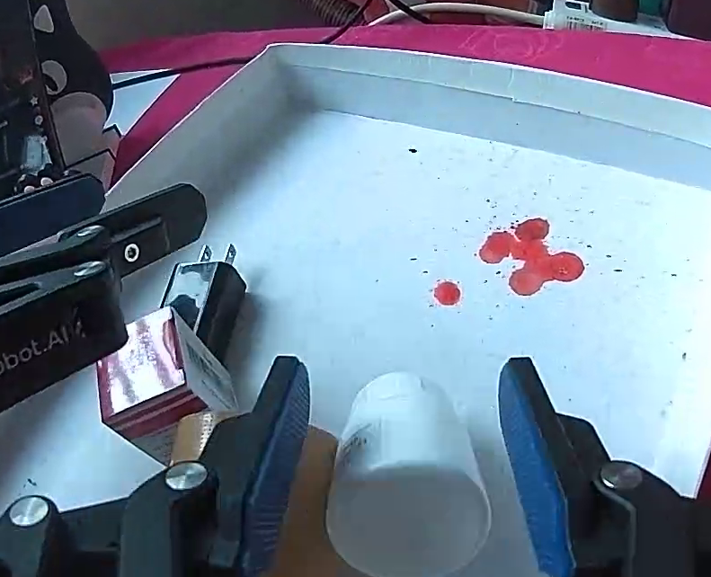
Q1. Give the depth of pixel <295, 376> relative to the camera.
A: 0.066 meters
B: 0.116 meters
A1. B

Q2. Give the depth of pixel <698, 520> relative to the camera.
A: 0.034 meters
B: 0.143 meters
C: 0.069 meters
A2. C

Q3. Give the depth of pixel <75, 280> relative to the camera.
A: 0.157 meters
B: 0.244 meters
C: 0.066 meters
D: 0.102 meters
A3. D

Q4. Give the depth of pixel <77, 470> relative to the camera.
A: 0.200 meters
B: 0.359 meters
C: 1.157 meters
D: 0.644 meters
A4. A

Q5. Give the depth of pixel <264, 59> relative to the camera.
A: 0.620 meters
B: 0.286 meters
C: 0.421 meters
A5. B

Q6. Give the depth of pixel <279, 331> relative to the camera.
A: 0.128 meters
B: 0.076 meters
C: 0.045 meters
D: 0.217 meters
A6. D

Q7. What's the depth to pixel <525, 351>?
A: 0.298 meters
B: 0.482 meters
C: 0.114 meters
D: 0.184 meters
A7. D

